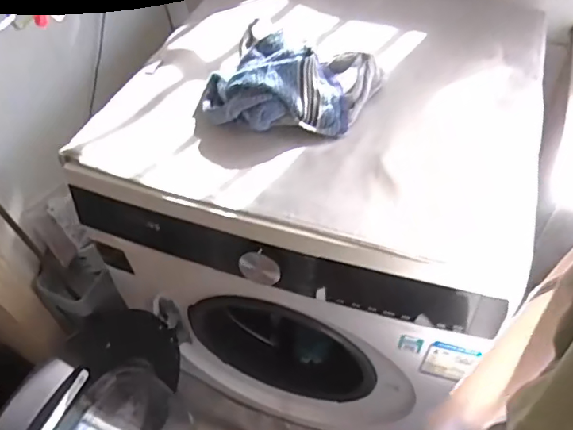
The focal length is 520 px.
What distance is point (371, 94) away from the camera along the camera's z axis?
721 millimetres

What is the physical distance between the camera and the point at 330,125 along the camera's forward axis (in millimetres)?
690

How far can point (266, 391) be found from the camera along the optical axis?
3.535 ft

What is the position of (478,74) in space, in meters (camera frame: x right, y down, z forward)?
(0.288, -0.210, 0.774)

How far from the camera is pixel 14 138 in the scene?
0.88 m

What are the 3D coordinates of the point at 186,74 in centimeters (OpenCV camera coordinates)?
(-15.1, -21.1, 77.7)

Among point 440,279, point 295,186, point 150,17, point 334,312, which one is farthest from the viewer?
point 150,17

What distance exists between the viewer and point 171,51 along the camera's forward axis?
0.82m

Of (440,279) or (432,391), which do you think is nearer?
(440,279)

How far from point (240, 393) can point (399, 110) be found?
0.69 meters

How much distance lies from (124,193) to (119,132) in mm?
98

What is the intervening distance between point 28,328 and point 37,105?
1.442ft

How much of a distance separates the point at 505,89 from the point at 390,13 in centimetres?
25.5

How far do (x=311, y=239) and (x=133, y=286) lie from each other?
1.410 feet

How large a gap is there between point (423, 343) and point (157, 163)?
1.378ft

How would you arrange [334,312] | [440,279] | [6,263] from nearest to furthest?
[440,279] → [334,312] → [6,263]

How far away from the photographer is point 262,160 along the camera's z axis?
669mm

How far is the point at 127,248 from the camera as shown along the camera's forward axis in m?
0.76

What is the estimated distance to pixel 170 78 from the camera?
769 millimetres

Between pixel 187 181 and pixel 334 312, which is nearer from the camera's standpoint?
pixel 187 181

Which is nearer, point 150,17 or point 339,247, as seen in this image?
point 339,247

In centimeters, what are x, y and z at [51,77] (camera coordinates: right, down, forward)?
(-41.8, -24.6, 91.9)

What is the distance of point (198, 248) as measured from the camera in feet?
2.25
